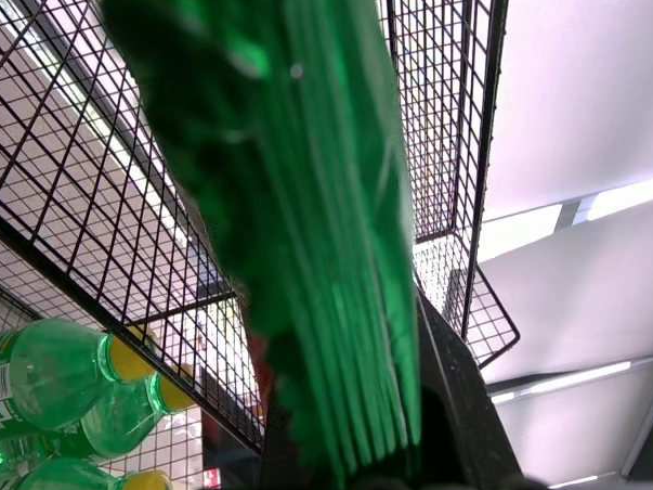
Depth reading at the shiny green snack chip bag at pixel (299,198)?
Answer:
~4.9 cm
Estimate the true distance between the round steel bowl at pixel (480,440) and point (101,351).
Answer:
not in the image
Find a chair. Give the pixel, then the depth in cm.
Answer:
no chair in this image
